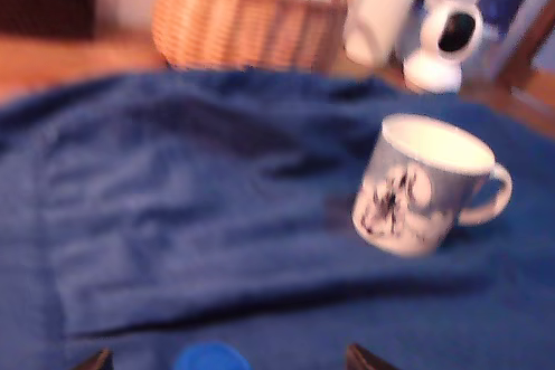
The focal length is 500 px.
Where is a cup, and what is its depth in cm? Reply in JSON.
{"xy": [429, 165], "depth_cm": 34.4}
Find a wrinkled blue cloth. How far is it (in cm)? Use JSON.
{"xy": [142, 216], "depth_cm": 34.9}
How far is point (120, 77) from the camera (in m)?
0.449
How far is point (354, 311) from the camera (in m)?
0.321
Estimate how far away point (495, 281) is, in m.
0.374
